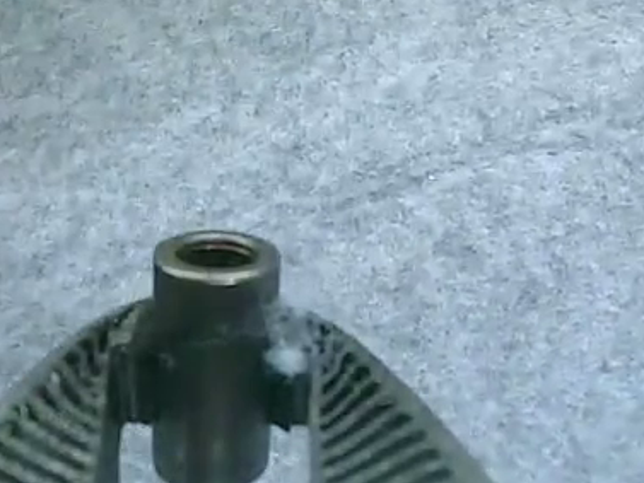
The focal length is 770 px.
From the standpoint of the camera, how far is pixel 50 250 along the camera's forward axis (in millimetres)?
217

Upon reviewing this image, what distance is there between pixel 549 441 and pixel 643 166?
0.08 m

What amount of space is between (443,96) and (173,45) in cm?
8.8

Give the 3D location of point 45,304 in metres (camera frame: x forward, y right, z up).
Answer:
(0.210, -0.075, -0.017)

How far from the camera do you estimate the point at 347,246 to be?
20.8cm

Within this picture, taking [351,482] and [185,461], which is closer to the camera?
[351,482]

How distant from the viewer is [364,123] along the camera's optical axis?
0.22 meters

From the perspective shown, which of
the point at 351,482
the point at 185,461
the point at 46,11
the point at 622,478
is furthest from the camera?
the point at 46,11

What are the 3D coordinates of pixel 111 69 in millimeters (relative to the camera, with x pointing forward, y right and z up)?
(242, -67, 55)

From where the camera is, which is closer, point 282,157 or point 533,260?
point 533,260

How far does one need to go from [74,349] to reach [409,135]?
134 mm

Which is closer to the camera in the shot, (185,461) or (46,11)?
(185,461)

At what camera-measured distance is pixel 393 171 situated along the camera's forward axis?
0.22 m

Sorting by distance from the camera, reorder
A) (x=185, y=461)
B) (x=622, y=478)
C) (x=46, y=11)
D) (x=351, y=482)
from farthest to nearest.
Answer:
(x=46, y=11) > (x=622, y=478) > (x=185, y=461) > (x=351, y=482)

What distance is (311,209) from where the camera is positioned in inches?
8.43

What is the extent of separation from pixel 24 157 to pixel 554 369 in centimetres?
16.1

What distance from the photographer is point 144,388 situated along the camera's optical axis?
0.11m

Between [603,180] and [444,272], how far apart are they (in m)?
0.05

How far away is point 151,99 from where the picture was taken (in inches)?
9.27

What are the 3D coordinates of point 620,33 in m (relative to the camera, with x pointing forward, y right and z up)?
(0.227, 0.087, 0.061)

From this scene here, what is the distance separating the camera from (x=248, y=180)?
220 mm

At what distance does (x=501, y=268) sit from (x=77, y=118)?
134 millimetres

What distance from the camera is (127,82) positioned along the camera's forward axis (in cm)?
23.9
